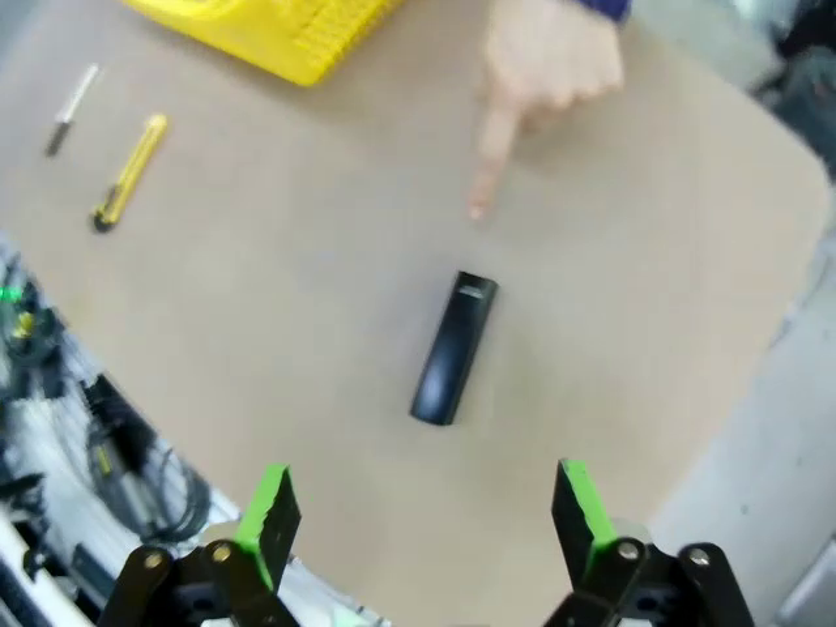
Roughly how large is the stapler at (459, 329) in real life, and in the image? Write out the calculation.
Actual span ≈ 11.1 cm
Opposite edges: (428, 423), (478, 276)
Apparent span = √((478 − 428)² + (423 − 276)²) = 155 px
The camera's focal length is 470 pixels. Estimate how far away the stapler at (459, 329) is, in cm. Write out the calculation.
Depth = focal length × actual span ÷ apparent span = 470 × 11.1 ÷ 155 = 33.7 cm
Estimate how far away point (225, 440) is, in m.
0.406
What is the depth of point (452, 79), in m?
0.378
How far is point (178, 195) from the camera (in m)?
0.421
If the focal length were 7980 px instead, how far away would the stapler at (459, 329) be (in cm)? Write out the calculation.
Depth = focal length × actual span ÷ apparent span = 7980 × 11.1 ÷ 155 = 571.5 cm
